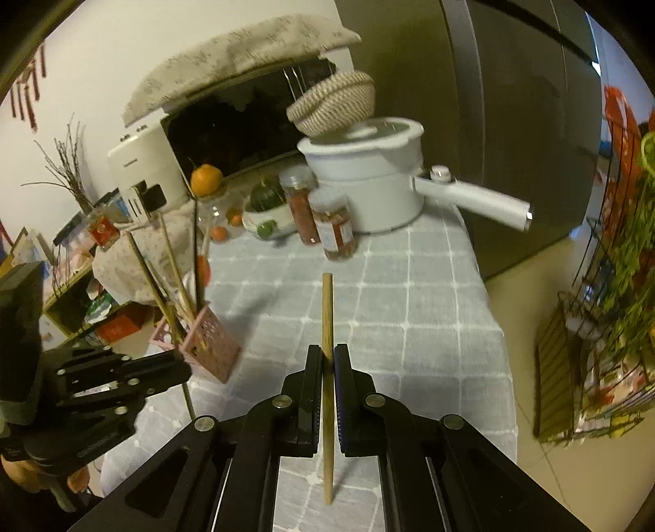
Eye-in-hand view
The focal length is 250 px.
point (392, 276) depth: 38.0 cm.
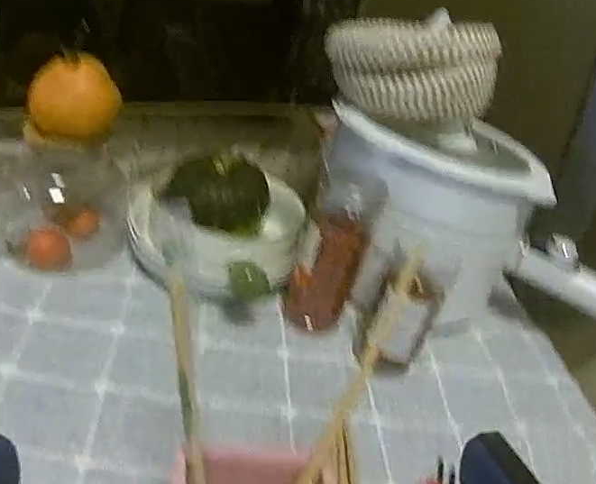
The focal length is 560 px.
point (126, 155) depth: 60.1 cm.
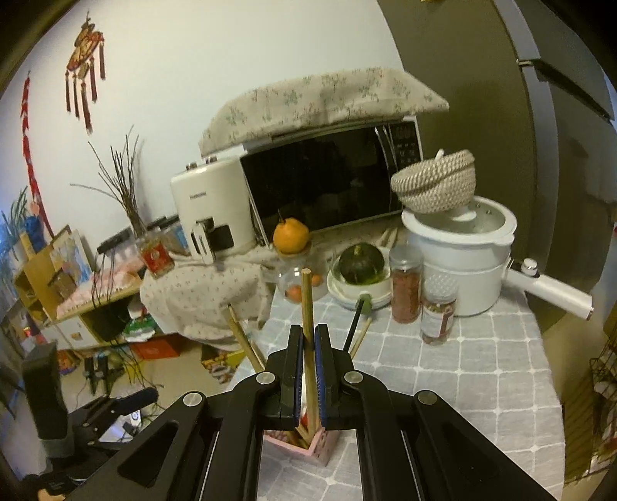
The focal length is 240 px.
point (464, 162) depth: 30.1 cm.
